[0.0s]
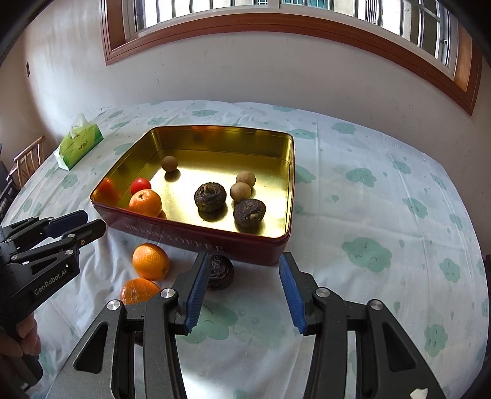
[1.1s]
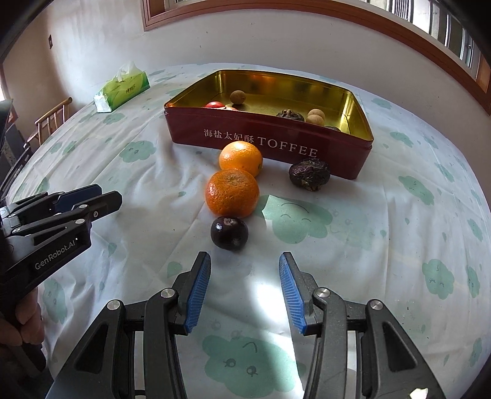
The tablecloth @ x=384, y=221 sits 15 centimeters from the camera.
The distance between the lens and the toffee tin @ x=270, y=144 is 18 centimeters.
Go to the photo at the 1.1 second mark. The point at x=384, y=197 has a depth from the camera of 17 centimeters.
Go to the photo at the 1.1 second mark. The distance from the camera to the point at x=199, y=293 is 9 centimeters.
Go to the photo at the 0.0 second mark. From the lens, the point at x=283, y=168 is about 28 centimeters away.
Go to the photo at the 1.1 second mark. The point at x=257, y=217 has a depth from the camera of 16 centimeters.
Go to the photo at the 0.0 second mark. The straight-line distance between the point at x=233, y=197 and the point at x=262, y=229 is 5 centimeters.
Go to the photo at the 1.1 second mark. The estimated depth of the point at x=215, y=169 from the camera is 19 centimeters.
